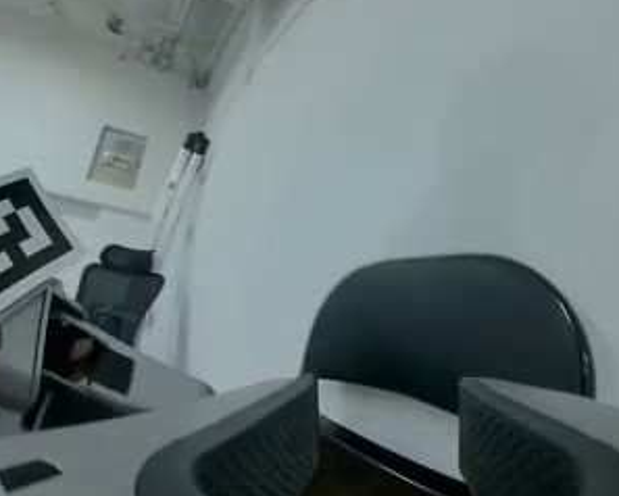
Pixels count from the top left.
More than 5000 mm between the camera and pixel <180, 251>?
no
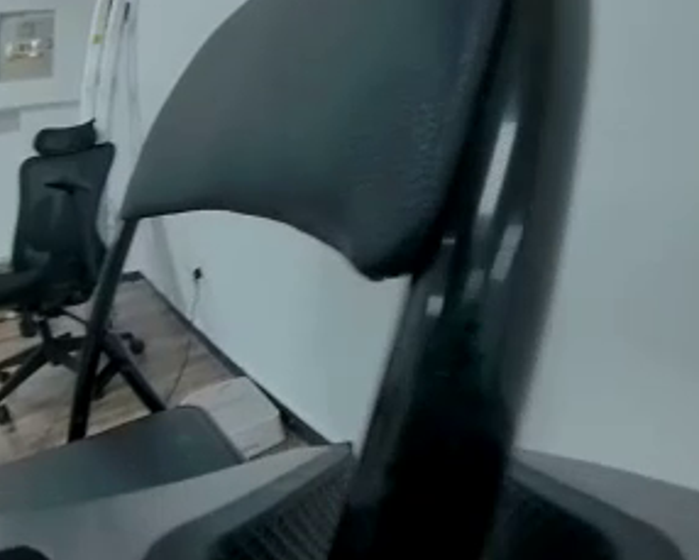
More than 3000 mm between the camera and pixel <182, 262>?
no
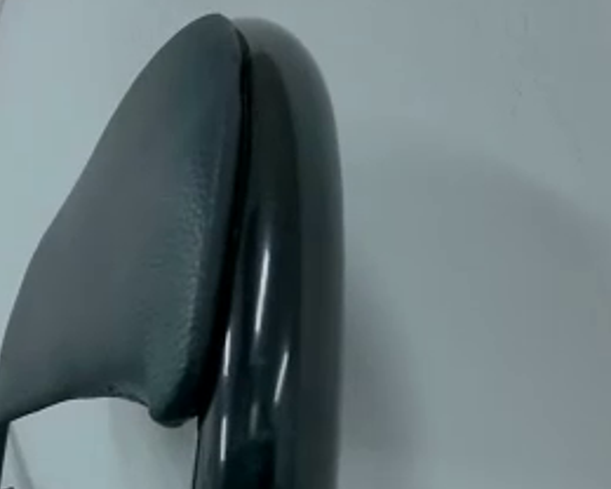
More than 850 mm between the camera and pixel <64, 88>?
no
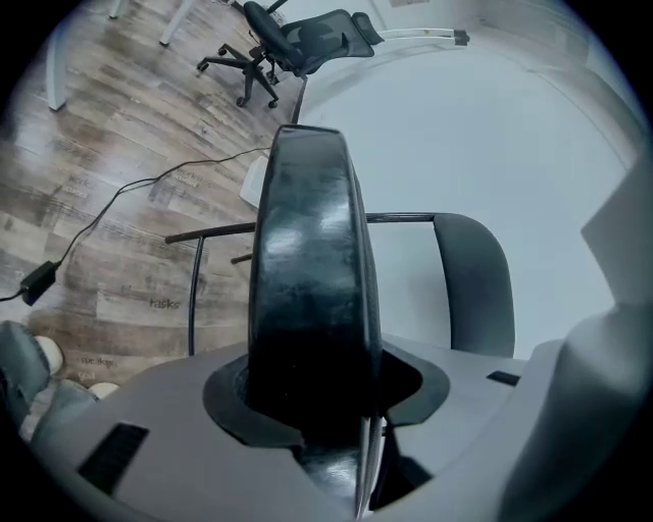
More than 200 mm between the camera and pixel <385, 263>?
yes
